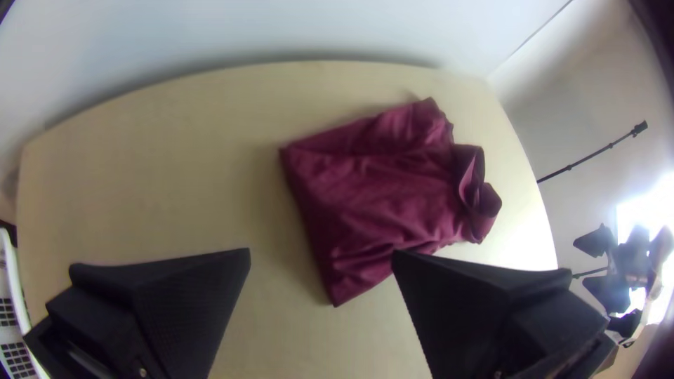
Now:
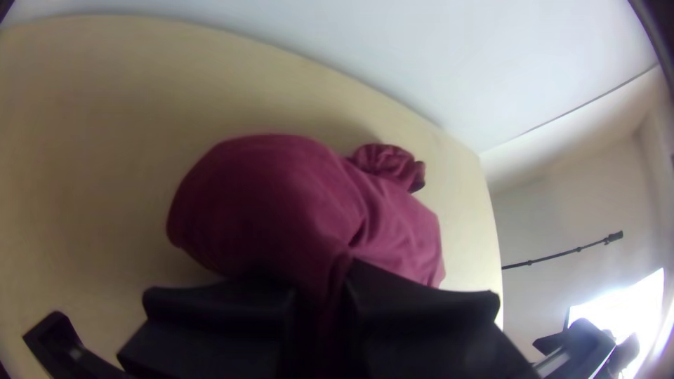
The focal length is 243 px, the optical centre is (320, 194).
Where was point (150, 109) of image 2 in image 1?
[210, 146]
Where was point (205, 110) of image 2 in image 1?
[250, 132]
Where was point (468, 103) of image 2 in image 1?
[458, 36]
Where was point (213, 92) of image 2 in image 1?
[250, 117]
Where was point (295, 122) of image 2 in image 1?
[317, 115]
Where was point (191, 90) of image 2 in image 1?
[233, 122]
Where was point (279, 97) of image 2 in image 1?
[297, 101]
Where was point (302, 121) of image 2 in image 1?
[321, 112]
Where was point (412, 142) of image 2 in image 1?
[417, 91]
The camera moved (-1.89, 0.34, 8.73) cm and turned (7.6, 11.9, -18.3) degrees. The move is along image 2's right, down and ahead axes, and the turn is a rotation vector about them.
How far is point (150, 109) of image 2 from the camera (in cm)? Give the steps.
Same point in image 1: (210, 146)
Lens distortion: too large to triangulate
Depth ≈ 17.3 cm
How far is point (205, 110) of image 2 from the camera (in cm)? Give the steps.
Same point in image 1: (250, 132)
Lens distortion: too large to triangulate
Depth ≈ 20.6 cm
